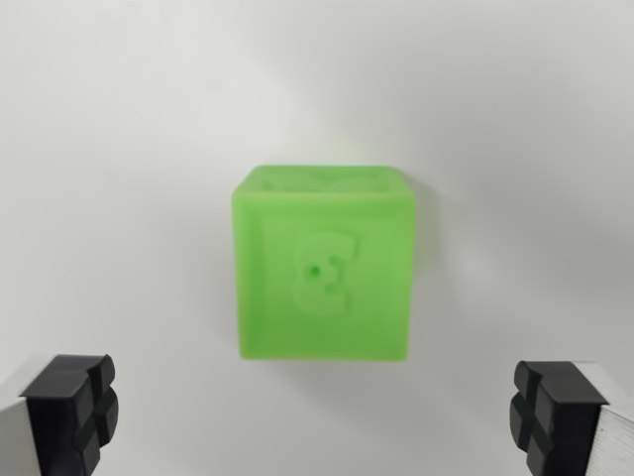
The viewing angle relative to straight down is 16°.
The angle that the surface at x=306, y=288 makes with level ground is 1°.
